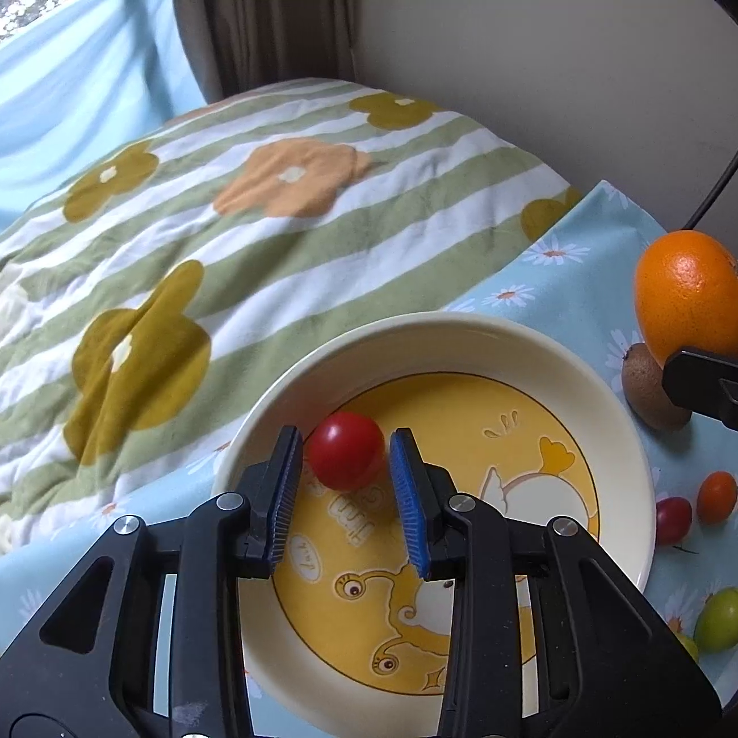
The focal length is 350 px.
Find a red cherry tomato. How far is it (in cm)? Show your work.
Pixel: (347, 457)
Opposite edges: (315, 476), (379, 427)
Apparent size = √((379 - 315)² + (476 - 427)²) = 81 px
True size ≈ 3.3 cm
Distance = focal length · true size / apparent size = 350 · 3.3 / 81 = 14.3 cm
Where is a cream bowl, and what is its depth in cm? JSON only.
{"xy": [628, 449], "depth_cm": 12.3}
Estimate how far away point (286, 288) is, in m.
0.44
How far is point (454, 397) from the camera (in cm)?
16.6
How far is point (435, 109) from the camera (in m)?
0.67
